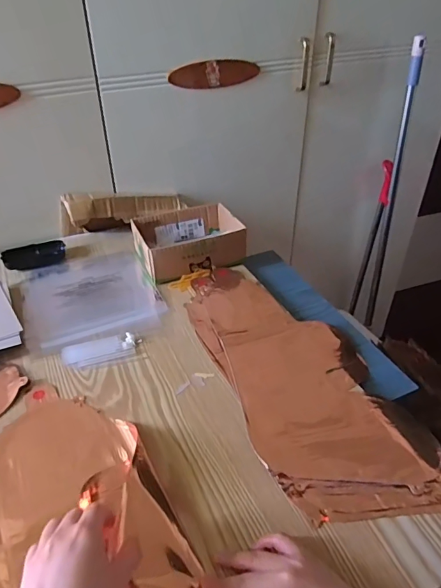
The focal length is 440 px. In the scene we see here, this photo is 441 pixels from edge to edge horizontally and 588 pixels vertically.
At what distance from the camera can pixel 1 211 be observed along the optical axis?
85.9 centimetres

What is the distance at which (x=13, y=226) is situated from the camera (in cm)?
88.2

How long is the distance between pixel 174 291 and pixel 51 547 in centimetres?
46.6

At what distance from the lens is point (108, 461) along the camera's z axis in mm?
507

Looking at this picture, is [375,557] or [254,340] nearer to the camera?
[375,557]

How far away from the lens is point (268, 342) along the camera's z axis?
0.652 m

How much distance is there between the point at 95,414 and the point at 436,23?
133.0 centimetres

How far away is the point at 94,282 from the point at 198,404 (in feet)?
1.088

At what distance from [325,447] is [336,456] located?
0.054ft

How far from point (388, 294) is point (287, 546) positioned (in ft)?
4.365

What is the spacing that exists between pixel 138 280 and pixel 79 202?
21.5 centimetres

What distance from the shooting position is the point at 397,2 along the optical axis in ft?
4.233

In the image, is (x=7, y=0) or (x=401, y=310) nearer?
(x=7, y=0)

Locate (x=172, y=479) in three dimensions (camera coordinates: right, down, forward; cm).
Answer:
(-5.3, 20.6, 49.0)

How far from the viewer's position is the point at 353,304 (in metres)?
1.470

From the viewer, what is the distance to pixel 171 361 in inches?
25.16

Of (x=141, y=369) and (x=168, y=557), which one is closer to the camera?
(x=168, y=557)

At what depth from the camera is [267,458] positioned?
510 millimetres

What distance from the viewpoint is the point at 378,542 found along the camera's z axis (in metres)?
0.439

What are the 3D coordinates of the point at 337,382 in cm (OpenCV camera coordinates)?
(16.0, 12.1, 60.0)

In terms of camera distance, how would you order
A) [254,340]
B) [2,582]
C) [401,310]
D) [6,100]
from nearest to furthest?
[2,582]
[254,340]
[6,100]
[401,310]

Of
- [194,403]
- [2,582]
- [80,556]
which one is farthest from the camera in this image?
[194,403]

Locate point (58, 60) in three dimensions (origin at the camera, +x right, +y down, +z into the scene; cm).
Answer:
(-28.3, -40.6, 77.0)
